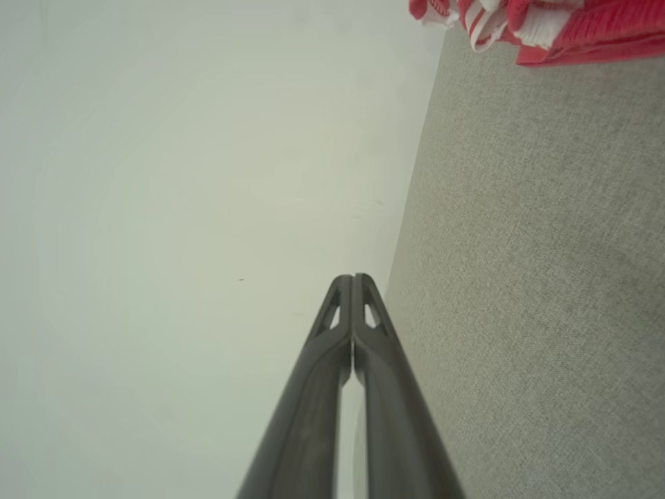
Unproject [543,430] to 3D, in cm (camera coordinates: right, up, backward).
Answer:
(11.1, -9.6, -16.0)

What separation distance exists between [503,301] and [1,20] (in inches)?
24.78

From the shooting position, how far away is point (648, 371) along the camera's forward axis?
0.377 ft

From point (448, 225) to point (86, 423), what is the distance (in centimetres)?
67.9

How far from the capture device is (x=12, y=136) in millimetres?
480

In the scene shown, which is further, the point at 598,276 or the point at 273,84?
the point at 273,84

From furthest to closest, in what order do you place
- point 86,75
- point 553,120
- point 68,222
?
point 68,222, point 86,75, point 553,120

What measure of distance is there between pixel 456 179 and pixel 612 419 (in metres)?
0.23

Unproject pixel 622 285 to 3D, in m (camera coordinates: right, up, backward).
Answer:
(0.123, -0.015, -0.130)

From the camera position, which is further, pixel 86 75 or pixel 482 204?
pixel 86 75

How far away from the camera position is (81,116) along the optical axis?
1.565 ft

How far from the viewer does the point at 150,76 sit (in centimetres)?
46.8

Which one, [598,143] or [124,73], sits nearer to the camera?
[598,143]

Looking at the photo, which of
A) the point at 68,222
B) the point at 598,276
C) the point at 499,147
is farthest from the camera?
the point at 68,222

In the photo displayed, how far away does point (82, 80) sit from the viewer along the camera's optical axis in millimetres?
464

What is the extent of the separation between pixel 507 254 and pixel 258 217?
39.7 centimetres

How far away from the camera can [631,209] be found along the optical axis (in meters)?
0.13

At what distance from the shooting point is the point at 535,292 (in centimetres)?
18.0

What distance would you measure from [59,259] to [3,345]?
0.601 feet

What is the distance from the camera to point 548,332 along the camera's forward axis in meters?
0.17

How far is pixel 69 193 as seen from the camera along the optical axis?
0.50m

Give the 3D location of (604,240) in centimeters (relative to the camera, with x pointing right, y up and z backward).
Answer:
(12.3, 0.5, -14.1)

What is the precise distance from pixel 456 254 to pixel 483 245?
45mm
